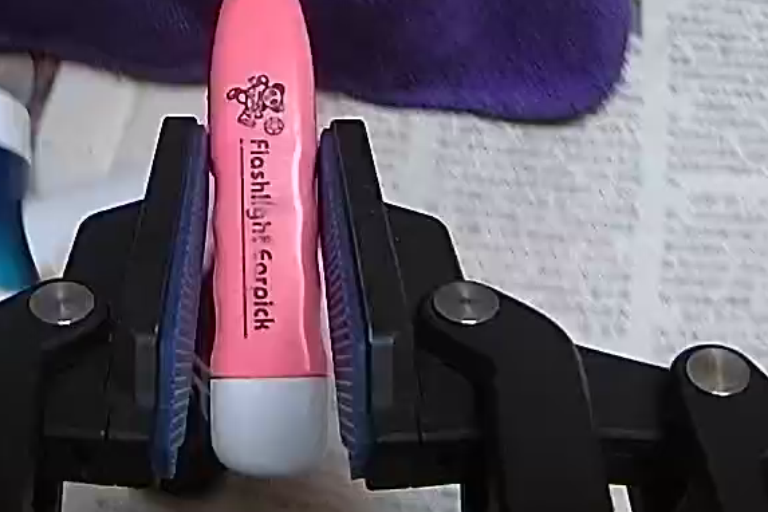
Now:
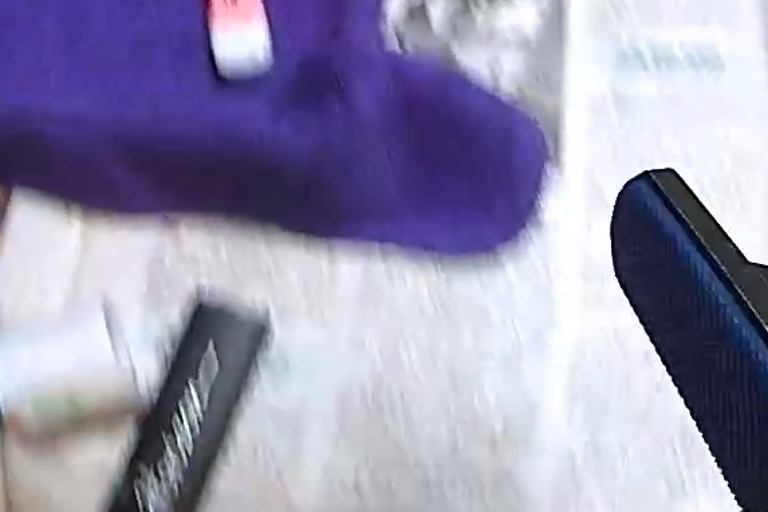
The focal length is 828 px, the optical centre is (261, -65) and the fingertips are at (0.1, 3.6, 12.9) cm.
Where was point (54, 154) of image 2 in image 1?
[108, 3]
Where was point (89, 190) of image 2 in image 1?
[143, 50]
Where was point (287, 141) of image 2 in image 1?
out of view
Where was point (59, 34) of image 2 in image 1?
out of view
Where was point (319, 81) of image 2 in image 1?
out of view
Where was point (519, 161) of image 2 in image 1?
[603, 7]
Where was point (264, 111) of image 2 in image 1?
out of view
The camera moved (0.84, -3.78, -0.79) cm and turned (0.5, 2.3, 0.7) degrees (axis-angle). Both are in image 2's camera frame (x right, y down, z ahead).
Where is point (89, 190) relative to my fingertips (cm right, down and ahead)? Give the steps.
In image 1: (143, 50)
Lens distortion: too large to triangulate
Depth ≈ 20.8 cm
Right of the camera ≈ -4.6 cm
Down from the camera ≈ 6.7 cm
From the fingertips = (right, down, depth) - fingertips = (-4.6, 6.7, 20.8) - (0.1, 3.6, 12.9) = (-4.7, 3.1, 7.9) cm
Between the fingers? no
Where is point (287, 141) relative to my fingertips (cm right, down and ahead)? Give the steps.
In image 1: out of view, so can't triangulate
Depth ≈ 18.3 cm
Right of the camera = (x - centre x) * depth / focal length = (287 - 261) * 18.3 / 828 = 0.6 cm
Down from the camera = (y - centre y) * depth / focal length = (141 - (-65)) * 18.3 / 828 = 4.6 cm
From the fingertips = (right, down, depth) - fingertips = (0.6, 4.6, 18.3) - (0.1, 3.6, 12.9) = (0.5, 1.0, 5.4) cm
Between the fingers? no
